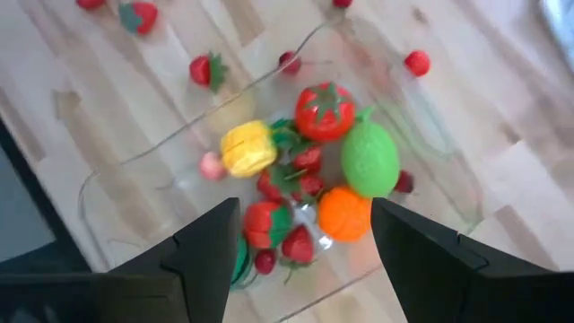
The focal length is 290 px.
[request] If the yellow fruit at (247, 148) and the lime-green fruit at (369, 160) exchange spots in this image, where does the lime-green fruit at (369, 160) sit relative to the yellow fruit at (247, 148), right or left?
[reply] left
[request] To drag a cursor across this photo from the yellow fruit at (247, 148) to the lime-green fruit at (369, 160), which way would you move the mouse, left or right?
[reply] right
